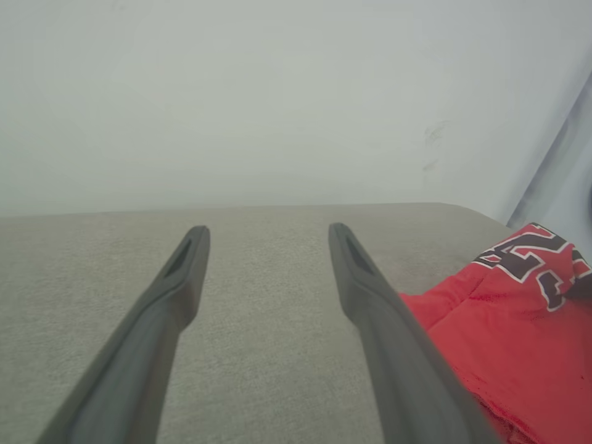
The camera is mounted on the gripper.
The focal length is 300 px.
distance from camera to the pale wall at pixel (x=258, y=92)?
A. 23.2 centimetres B. 57.2 centimetres C. 36.4 centimetres
Answer: B
What is the depth value of the garment at pixel (x=517, y=333)?
A. 13.9 centimetres B. 110.3 centimetres C. 55.3 centimetres D. 27.7 centimetres
Answer: D
What's the range from the camera to the spot at (x=30, y=233)?
A. 47.1 centimetres B. 102.9 centimetres C. 69.6 centimetres D. 31.9 centimetres
Answer: D
Depth estimate for the spot at (x=182, y=283), please.
A. 7.9 centimetres B. 5.6 centimetres
Answer: A
Which is closer to where the photo was taken from, the spot at (x=311, y=215) or the spot at (x=269, y=309)?
A. the spot at (x=269, y=309) B. the spot at (x=311, y=215)
Answer: A
In terms of distance from the camera, does the spot at (x=524, y=362) exceed the spot at (x=523, y=263)?
A. Yes B. No
Answer: B
